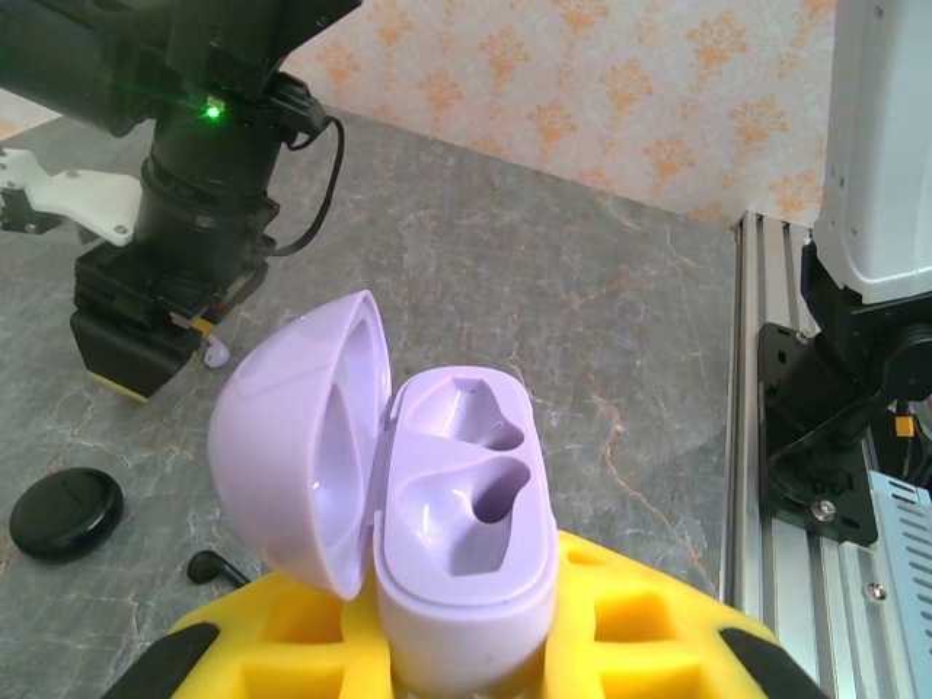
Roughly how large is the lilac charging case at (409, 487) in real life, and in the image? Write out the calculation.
Actual span ~ 4.3 cm
Endpoints: (255, 350), (552, 614)
Span in pixels = sqrt((552 - 255)**2 + (614 - 350)**2) = 397 px
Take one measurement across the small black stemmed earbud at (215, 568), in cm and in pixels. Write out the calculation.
Actual span ~ 2.5 cm
Endpoints: (187, 566), (238, 570)
Span in pixels = sqrt((238 - 187)**2 + (570 - 566)**2) = 51 px
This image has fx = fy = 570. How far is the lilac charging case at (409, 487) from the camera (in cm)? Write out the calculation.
Depth = focal length * actual span / span in pixels = 570 * 4.3 / 397 = 6.2 cm
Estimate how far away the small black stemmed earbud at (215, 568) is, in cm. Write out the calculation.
Depth = focal length * actual span / span in pixels = 570 * 2.5 / 51 = 27.9 cm
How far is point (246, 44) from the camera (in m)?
0.21
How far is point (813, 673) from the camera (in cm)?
29.9
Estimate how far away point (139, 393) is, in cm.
32.2
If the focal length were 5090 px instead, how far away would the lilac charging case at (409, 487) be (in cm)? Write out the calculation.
Depth = focal length * actual span / span in pixels = 5090 * 4.3 / 397 = 55.1 cm
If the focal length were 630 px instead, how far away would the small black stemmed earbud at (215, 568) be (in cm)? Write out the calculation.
Depth = focal length * actual span / span in pixels = 630 * 2.5 / 51 = 30.9 cm
